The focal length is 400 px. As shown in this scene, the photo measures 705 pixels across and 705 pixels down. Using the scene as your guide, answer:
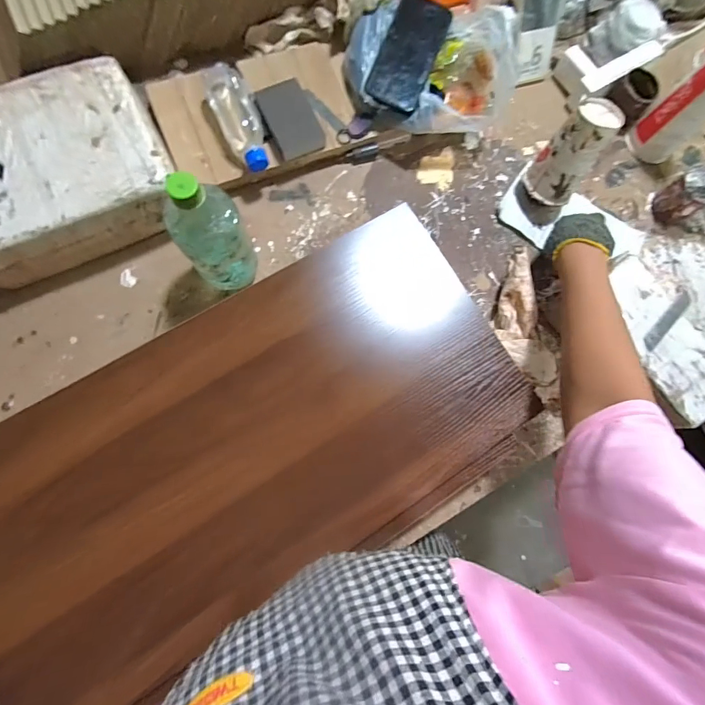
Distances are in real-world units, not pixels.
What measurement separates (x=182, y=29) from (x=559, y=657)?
0.794 meters

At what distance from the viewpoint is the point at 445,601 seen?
0.250 metres

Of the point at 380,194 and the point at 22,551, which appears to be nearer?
the point at 22,551

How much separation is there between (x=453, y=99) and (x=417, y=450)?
0.517 meters

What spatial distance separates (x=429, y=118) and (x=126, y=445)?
1.892 ft

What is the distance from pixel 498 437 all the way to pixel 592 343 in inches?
6.02

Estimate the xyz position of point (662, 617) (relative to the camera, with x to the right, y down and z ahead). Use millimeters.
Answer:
(161, 137, 200)

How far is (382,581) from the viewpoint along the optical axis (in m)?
0.277

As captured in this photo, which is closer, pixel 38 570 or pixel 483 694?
pixel 483 694

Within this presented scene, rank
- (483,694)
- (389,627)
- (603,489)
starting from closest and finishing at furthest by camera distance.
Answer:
1. (483,694)
2. (389,627)
3. (603,489)

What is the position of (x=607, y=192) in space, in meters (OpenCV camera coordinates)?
(0.436, -0.274, 0.653)

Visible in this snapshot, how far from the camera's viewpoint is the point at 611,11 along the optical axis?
669 mm

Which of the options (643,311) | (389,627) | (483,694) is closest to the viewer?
(483,694)

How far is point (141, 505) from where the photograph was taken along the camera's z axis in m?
0.459

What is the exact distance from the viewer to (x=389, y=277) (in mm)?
486

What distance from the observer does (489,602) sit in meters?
0.251

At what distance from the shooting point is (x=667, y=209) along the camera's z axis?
2.023ft

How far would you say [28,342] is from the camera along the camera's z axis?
54.6 cm

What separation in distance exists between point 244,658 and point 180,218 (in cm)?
38.7

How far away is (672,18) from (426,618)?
108.2 cm

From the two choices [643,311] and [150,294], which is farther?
[150,294]

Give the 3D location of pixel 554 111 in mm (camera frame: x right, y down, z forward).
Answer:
(358, -426, 679)

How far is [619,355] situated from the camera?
38.0 centimetres
